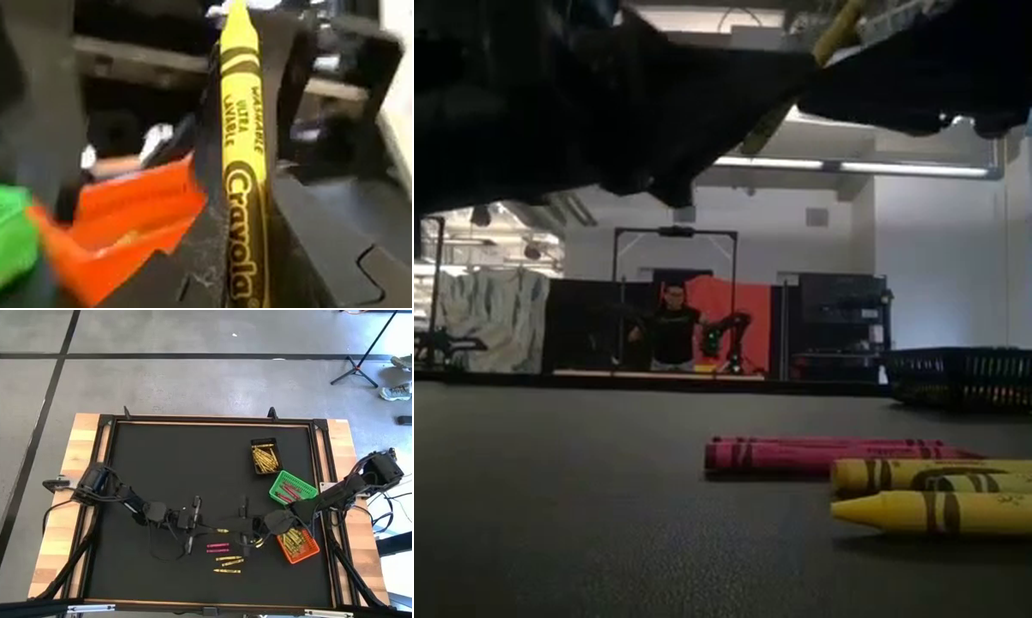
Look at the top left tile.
> What distance separates the yellow wax crayon at column 239, row 222 from the camera (inches)? Round it.
approx. 4 inches
> what is distance of the spot at column 36, row 103 to the camera
Measure in inches. Round it.
approx. 5 inches
> Please tell me the depth of the spot at column 368, row 100 as seen from the camera. Measure in inches. Round it.
approx. 8 inches
> Between the spot at column 63, row 7 and the spot at column 302, row 147, which is further from where the shot was taken?
the spot at column 302, row 147
> How far does the spot at column 260, row 172 lie from the point of view of this shot (inches)? Round it.
approx. 4 inches
> hey which is further back, the spot at column 60, row 256 or the spot at column 199, row 258
the spot at column 60, row 256
